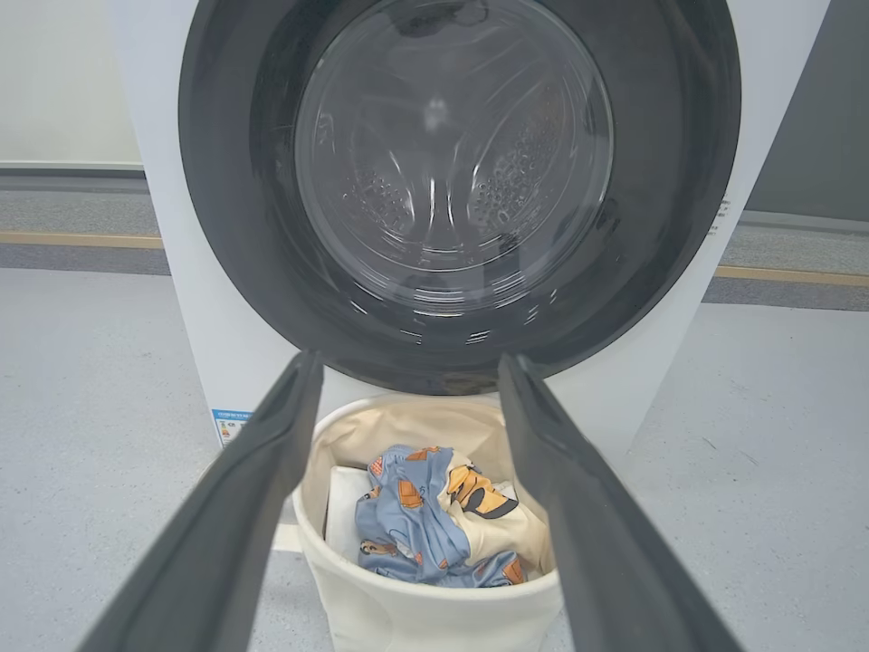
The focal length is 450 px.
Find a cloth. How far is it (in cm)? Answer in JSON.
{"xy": [416, 544], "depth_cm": 42.7}
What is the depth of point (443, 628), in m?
0.424
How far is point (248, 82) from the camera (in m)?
0.373
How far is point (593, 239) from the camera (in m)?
0.451
